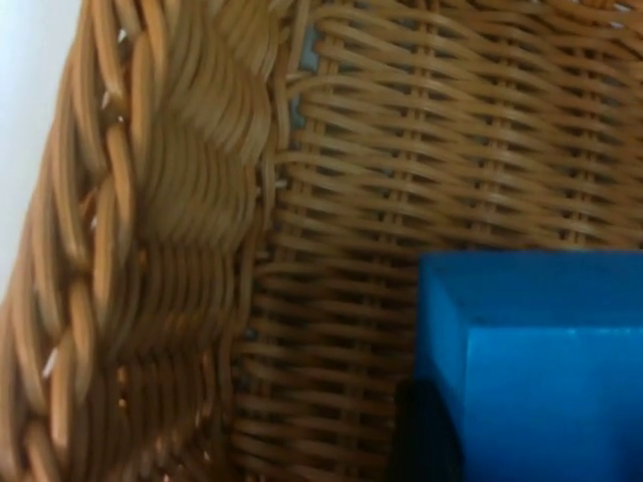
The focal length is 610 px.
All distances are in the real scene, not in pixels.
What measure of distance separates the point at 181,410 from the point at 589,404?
0.076m

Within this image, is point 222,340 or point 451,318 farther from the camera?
point 222,340

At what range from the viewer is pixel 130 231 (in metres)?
0.094

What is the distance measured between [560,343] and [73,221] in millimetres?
76

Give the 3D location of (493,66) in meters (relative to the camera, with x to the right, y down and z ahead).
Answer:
(0.044, -0.048, 0.161)

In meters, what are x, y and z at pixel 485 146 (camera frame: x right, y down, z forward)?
(0.041, -0.027, 0.160)

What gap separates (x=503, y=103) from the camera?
16.3 cm

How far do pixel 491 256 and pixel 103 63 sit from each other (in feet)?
0.300

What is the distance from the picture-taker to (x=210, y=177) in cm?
12.5

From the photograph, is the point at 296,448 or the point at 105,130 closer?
the point at 105,130

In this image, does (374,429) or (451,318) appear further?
(374,429)

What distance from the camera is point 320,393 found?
5.70 inches

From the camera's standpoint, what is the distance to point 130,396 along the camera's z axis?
10.7cm

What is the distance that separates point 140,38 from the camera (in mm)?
95

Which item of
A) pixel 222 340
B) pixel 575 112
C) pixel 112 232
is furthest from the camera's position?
pixel 575 112

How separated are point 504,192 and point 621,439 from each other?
76mm

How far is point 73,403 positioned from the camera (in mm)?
89

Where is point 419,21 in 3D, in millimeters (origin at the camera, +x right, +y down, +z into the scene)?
(24, -60, 160)

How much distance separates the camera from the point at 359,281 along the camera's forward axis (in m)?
0.150

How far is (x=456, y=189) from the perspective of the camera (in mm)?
157

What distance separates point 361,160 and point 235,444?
7.4 cm

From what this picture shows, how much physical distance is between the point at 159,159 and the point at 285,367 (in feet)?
0.210

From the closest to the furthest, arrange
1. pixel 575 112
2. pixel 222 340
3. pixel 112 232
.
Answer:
pixel 112 232 < pixel 222 340 < pixel 575 112
